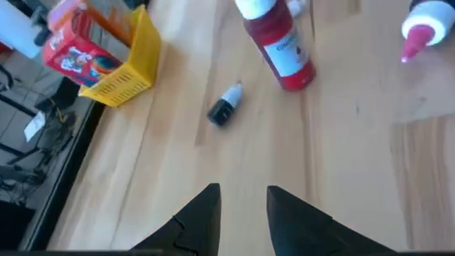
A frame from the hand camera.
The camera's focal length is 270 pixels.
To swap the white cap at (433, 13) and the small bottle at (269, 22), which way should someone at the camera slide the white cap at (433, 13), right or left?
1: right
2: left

2

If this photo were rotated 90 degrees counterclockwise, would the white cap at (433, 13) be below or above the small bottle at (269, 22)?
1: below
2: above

2

